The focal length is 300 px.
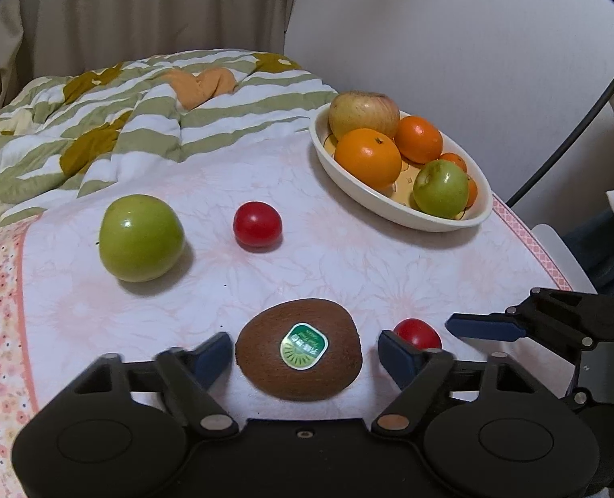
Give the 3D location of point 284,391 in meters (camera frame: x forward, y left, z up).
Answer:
(0.129, 0.011, -0.066)

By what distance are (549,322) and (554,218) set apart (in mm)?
670

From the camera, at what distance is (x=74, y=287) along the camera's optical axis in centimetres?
15.6

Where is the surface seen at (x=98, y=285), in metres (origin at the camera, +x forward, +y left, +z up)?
(0.162, 0.136, -0.021)

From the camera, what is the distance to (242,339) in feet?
0.46

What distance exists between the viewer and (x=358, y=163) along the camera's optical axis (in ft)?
0.75

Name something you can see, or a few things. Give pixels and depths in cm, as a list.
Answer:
- loose green apple [141,238]: 14.6 cm
- striped quilt [145,110]: 53.7 cm
- white oval bowl [438,224]: 21.9 cm
- brown kiwi [299,350]: 12.7 cm

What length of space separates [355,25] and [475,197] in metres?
0.91

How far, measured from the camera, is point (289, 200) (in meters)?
0.24

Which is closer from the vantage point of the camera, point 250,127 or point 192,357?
point 192,357

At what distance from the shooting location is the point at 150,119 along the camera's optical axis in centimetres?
51.8

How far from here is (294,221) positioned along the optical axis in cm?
23.0

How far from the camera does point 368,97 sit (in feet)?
0.86

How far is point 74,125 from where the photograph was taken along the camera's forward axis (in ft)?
1.75

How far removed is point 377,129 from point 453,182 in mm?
86

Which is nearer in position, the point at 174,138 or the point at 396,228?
the point at 396,228

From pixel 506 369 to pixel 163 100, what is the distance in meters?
0.74

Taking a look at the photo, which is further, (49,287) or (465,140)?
(465,140)
